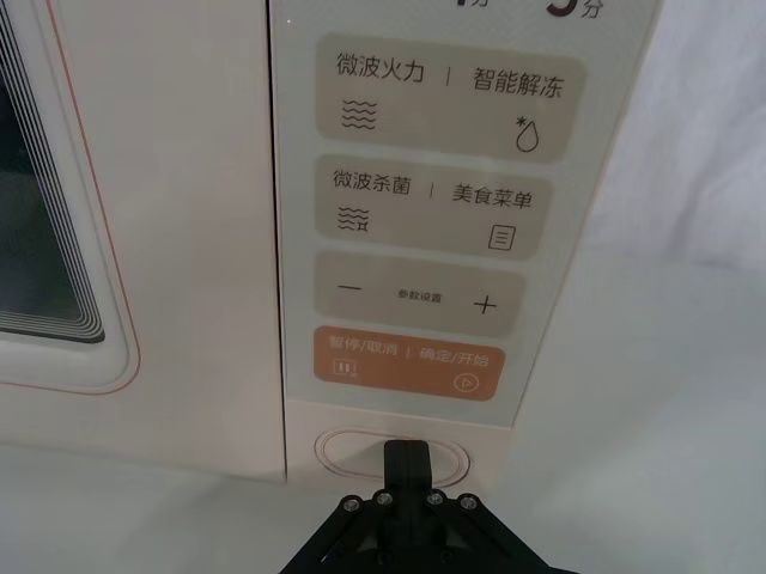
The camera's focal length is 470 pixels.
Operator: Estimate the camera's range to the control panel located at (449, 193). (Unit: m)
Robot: 0.116 metres
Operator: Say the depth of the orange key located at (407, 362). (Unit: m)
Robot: 0.147 metres
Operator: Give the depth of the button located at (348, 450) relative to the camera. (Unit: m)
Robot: 0.174 metres
